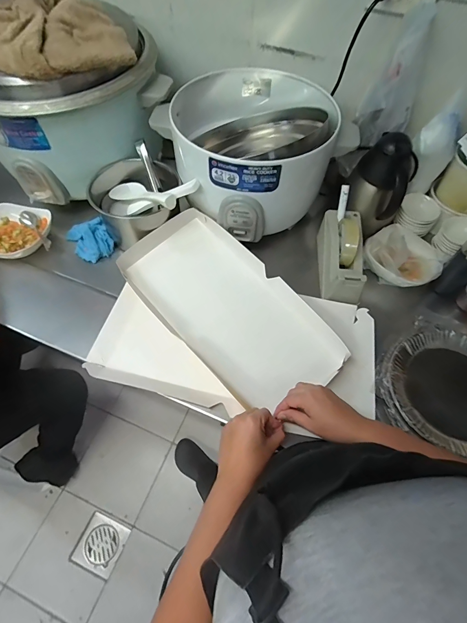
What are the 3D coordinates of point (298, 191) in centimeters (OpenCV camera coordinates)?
(13.8, -25.3, 67.3)

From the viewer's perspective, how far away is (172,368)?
22.99 inches

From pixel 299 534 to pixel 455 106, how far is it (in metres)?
0.789

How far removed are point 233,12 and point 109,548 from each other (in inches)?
64.35

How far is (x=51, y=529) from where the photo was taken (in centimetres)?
116.3

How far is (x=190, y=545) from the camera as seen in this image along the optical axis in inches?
15.00

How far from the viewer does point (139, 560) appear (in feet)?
3.663

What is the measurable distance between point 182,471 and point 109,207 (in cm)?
100.4

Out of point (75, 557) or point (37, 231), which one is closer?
point (37, 231)

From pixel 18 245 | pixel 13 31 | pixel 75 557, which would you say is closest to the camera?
pixel 13 31

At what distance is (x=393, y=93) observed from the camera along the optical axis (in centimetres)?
64.3

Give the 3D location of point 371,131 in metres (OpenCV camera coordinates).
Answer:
(0.305, -0.397, 0.706)

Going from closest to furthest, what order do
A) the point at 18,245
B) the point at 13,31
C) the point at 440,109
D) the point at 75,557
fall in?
the point at 13,31 → the point at 440,109 → the point at 18,245 → the point at 75,557

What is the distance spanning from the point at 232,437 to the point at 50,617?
117.2cm

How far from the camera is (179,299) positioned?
0.666 metres

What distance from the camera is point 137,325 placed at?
613 mm

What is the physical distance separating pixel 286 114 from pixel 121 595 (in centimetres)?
153.0

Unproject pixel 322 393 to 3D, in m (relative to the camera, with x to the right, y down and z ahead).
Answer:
(0.134, 0.123, 0.481)

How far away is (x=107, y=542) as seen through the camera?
1.146m

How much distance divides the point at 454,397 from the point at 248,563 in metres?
0.511

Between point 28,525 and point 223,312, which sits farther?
point 28,525

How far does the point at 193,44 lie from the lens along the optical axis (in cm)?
80.7
